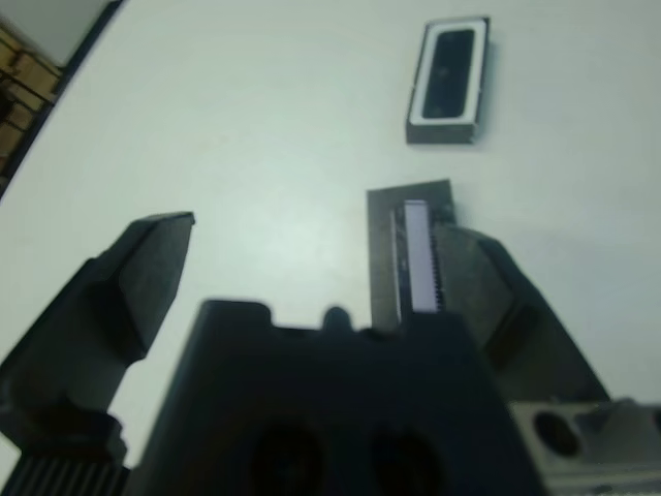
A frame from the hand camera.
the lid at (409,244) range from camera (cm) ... 19.3
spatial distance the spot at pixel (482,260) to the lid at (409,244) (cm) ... 10.8
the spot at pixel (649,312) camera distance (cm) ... 16.2
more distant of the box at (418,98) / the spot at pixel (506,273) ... box at (418,98)
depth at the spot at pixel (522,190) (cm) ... 20.6
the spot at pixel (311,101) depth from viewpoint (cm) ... 30.0
